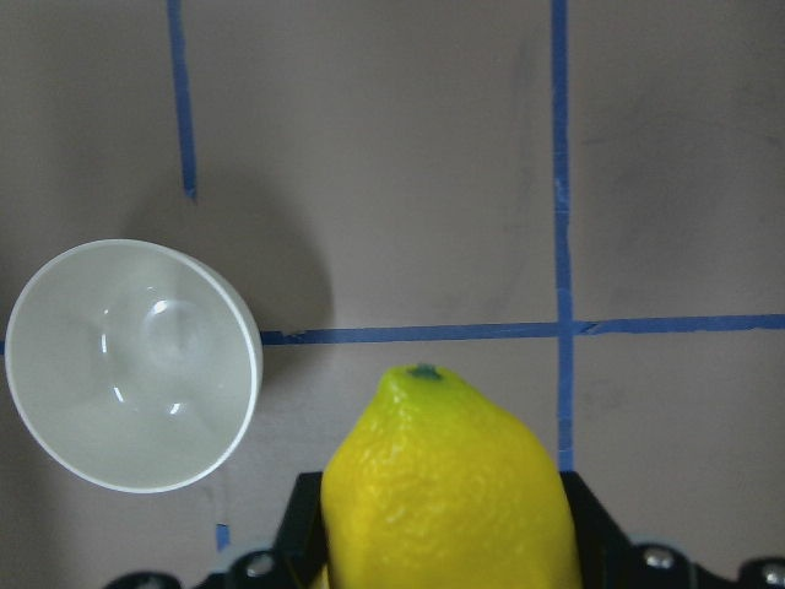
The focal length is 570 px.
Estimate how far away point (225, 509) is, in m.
0.415
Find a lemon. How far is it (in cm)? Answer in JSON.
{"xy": [443, 491], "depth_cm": 12.7}
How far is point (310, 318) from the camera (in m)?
0.389
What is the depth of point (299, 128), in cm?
37.1
